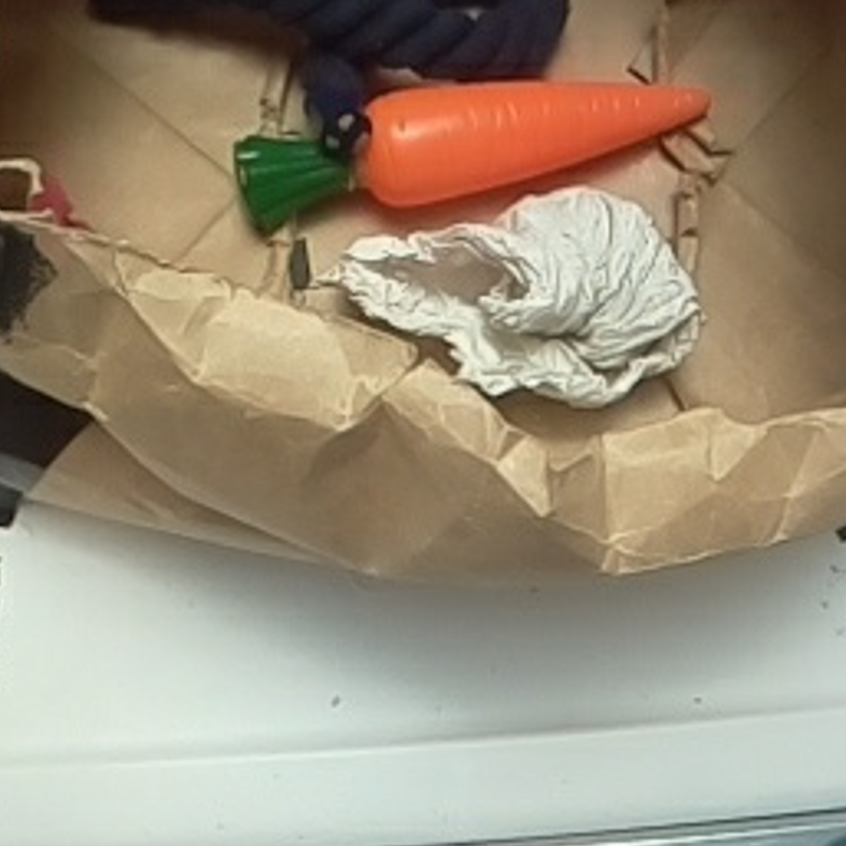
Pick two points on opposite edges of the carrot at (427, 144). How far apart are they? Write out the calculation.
True span ≈ 12.8 cm
Edges: (238, 182), (703, 89)
Apparent span = sqrt((703 - 238)^2 + (182 - 89)^2) = 474 px
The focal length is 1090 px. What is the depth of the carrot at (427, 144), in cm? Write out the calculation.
Distance from the camera = focal length * true span / apparent span = 1090 * 12.8 / 474 = 29.4 cm
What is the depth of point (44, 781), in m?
0.283
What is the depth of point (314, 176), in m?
0.281
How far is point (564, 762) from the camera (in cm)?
28.1
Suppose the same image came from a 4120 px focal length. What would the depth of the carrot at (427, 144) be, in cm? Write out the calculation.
Distance from the camera = focal length * true span / apparent span = 4120 * 12.8 / 474 = 111.3 cm
